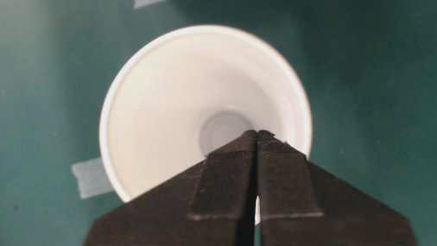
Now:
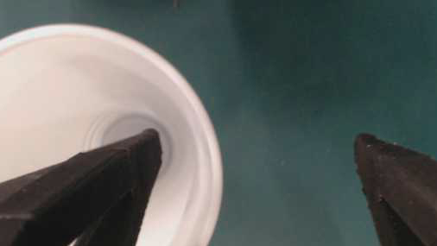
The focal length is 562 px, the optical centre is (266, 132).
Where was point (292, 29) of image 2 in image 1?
[350, 48]
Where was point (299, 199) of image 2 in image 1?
[355, 181]
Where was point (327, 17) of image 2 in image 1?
[377, 39]
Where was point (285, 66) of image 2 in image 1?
[344, 76]
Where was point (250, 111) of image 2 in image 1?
[317, 111]
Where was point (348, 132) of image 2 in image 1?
[394, 128]
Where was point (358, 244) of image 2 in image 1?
hidden
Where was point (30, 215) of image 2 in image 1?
on the gripper
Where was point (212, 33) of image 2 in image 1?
[288, 50]
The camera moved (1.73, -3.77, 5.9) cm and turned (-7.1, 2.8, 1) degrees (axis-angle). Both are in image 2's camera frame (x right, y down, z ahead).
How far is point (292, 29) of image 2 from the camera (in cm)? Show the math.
Same point in image 1: (350, 48)
Lens distortion: small
Without the rotation = (350, 48) rotated by (7.1, -2.8, -1) degrees = (322, -25)
Shift in y = -25 − 29 = -54 px
Pixels from centre = -25 − 132 = -157 px
Depth = (focal length × move down − pixels from centre × move ahead) / shift = (562 × (-3.77) − (-157) × 5.9) / (-54) = (-2118.74 − (-926.3)) / (-54) = -1192.44 / (-54) = 22.1 cm
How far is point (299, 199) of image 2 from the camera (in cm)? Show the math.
Same point in image 1: (355, 181)
Lens distortion: small
Without the rotation = (355, 181) rotated by (7.1, -2.8, -1) degrees = (327, 110)
Shift in y = 110 − 199 = -89 px
Pixels from centre = 110 − 132 = -22 px
Depth = (focal length × move down − pixels from centre × move ahead) / shift = (562 × (-3.77) − (-22) × 5.9) / (-89) = (-2118.74 − (-129.8)) / (-89) = -1988.94 / (-89) = 22.3 cm
